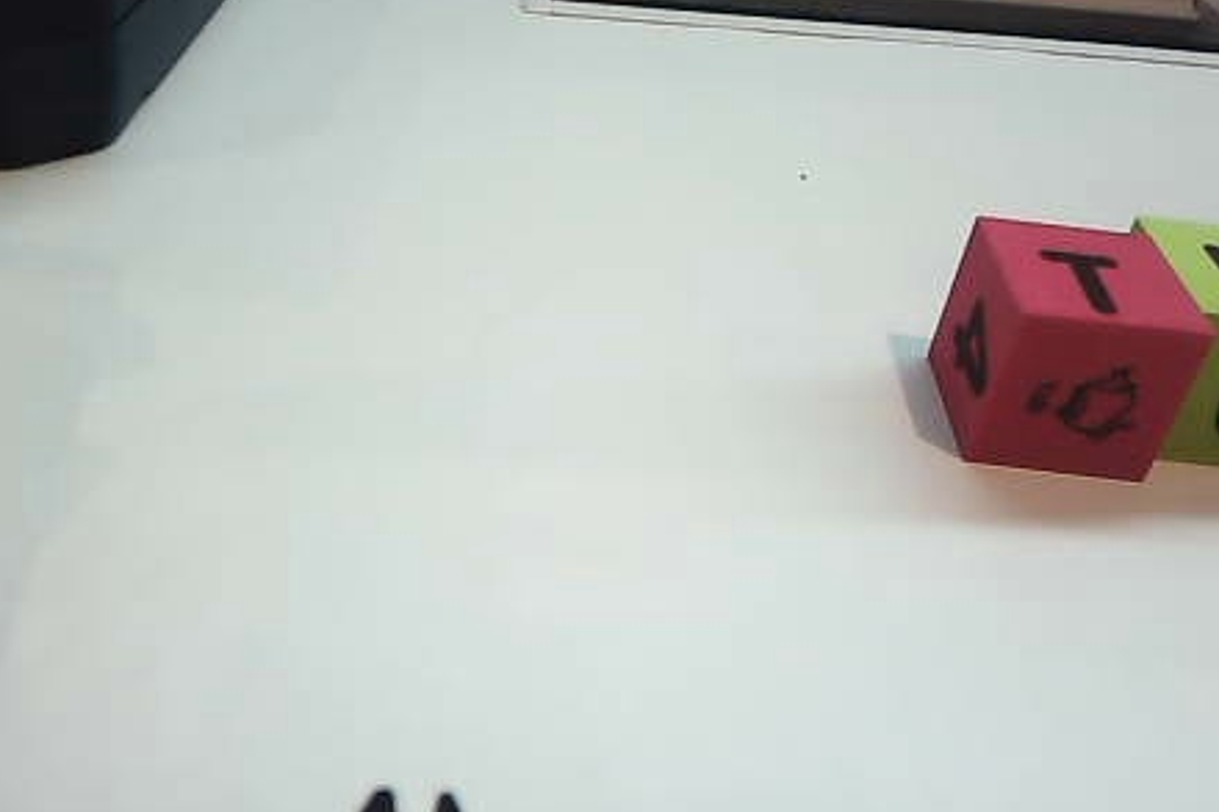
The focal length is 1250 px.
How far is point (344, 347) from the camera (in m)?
0.362
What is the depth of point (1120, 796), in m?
0.260
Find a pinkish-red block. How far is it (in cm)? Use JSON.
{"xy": [1073, 336], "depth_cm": 32.2}
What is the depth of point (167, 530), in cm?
29.5
